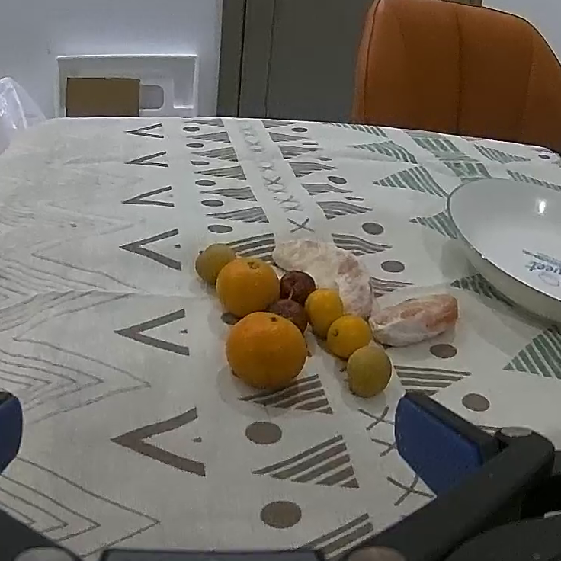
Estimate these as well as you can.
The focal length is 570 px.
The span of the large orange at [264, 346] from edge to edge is 4.2 centimeters.
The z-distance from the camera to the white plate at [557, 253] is 43.0 centimeters.
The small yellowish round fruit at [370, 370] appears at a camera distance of 29.4 centimeters.
